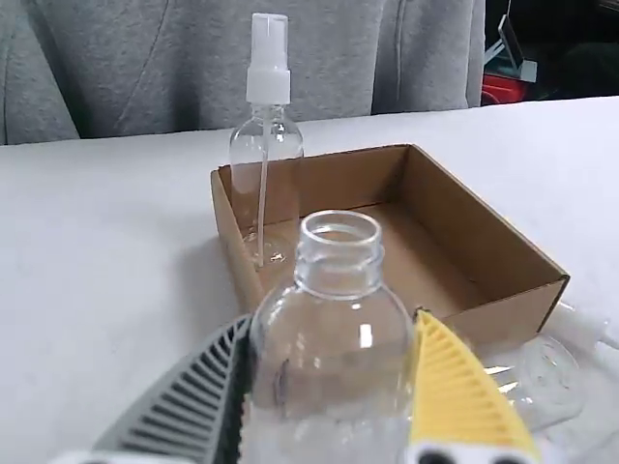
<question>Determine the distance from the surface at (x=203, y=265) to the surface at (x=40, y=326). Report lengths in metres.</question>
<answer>0.101 m.</answer>
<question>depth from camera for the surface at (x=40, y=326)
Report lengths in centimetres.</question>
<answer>25.9 cm.</answer>
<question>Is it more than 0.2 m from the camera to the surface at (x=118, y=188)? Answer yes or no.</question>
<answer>Yes.</answer>
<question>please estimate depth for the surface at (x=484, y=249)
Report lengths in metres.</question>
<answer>0.283 m.</answer>
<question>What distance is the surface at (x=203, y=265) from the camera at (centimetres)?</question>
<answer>30.1 cm.</answer>
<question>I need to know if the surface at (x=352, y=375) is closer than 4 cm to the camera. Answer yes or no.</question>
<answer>No.</answer>
